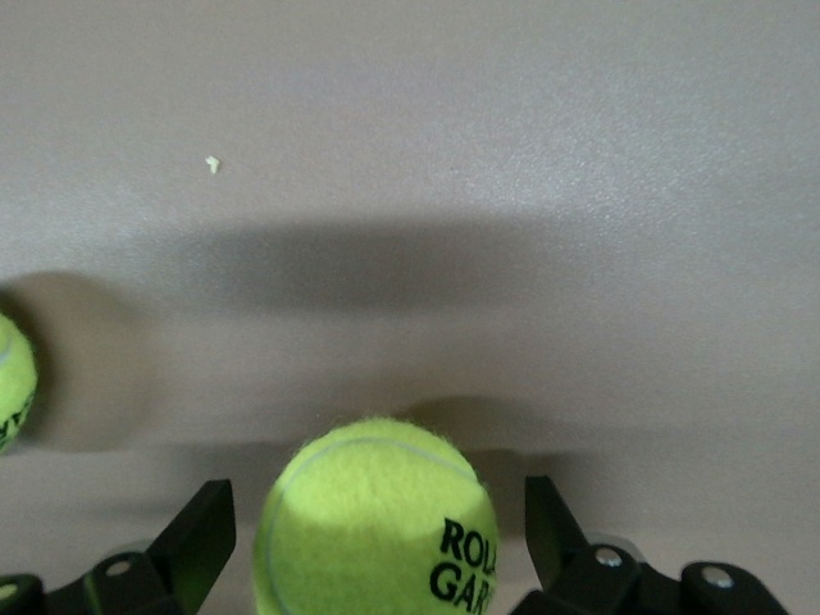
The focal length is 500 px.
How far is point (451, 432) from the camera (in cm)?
16.7
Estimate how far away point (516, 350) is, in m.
0.160
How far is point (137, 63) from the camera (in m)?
0.157
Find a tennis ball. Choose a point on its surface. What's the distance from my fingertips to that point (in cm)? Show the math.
Where the fingertips would meet: at (380, 490), depth ≈ 16.4 cm
Tennis ball: at (379, 525), depth ≈ 11.8 cm
Ahead = object depth - fingertip depth = 11.8 - 16.4 = -4.6 cm
Right of the fingertips ≈ 0.3 cm
Down from the fingertips ≈ -0.8 cm
Total distance = sqrt(ahead^2 + right^2 + down^2) = sqrt((-4.6)^2 + 0.3^2 + (-0.8)^2) = 4.7 cm
